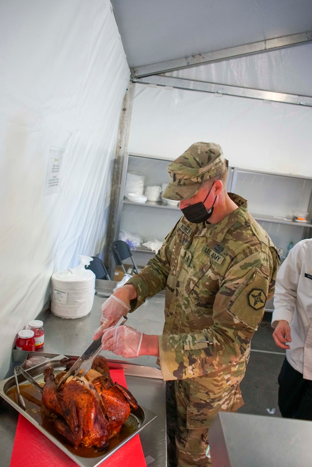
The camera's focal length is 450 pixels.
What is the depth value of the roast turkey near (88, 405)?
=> 144.1cm
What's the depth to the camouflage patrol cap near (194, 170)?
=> 172.6cm
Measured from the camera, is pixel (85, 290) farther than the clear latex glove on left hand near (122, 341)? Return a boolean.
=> true
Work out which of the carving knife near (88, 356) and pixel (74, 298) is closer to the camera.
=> the carving knife near (88, 356)
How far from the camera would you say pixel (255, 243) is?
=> 170.8cm
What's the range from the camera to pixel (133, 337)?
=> 163.4cm
